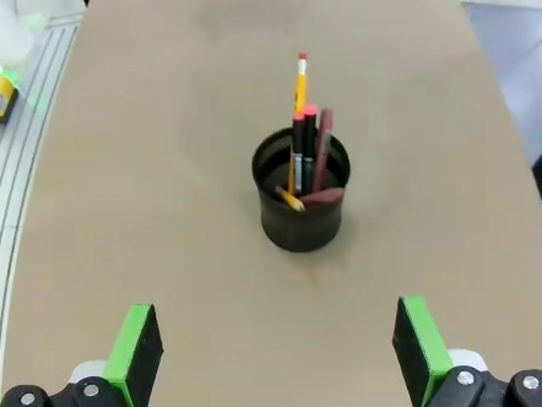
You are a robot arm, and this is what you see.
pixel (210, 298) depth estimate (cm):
42
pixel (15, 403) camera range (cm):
8
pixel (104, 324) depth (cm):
42
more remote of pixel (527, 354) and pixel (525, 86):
pixel (525, 86)
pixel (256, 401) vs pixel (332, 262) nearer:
pixel (256, 401)
